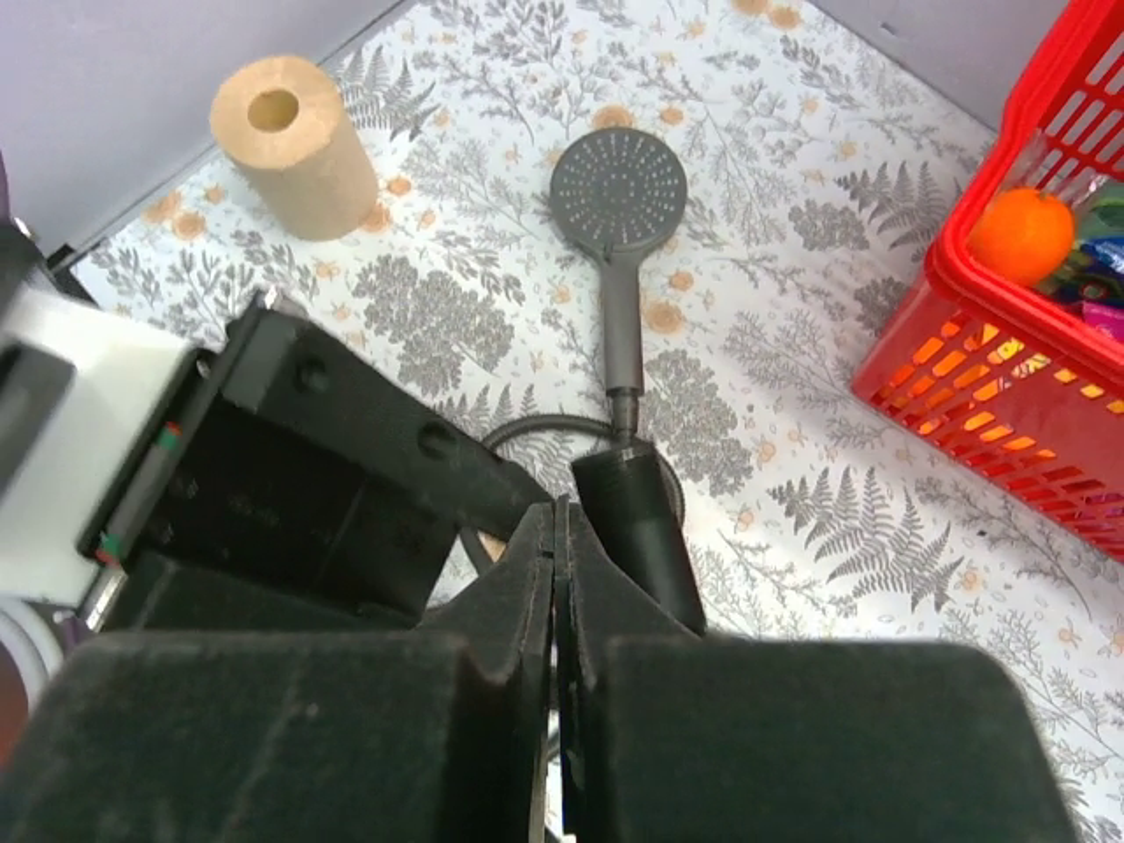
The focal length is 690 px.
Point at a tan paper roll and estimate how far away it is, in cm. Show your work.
Location: (283, 127)
Edges: (251, 185), (344, 111)
Size in the image = sqrt((344 - 251)^2 + (185 - 111)^2) = 119 px
Physical size ≈ 9.6 cm
Distance from the camera = focal length * physical size / size in the image = 690 * 9.6 / 119 = 55.7 cm
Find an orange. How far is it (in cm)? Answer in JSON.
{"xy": [1024, 232], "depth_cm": 49.6}
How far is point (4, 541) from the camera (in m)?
0.129
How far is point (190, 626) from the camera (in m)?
0.133
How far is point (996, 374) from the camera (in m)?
0.411
